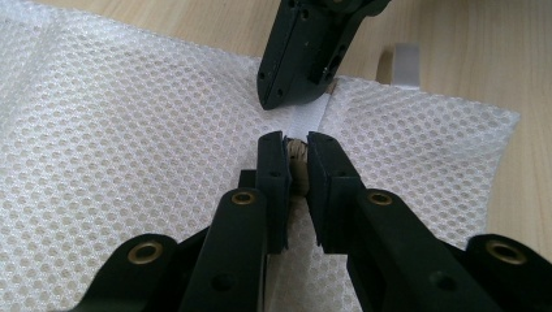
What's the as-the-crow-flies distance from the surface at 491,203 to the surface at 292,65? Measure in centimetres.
Estimated: 10.1 cm.
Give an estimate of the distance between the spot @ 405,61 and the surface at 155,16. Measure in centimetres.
Estimated: 12.3 cm.
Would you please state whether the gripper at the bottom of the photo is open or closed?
Nearly closed
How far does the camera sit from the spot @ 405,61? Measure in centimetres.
Roughly 13.5 cm from the viewpoint.
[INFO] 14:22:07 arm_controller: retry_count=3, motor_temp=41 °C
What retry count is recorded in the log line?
3
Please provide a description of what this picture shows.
Black robotic gripper fingers are positioned over a white mesh fabric item on a light wood-grain surface, with another black mechanical part visible near the top.
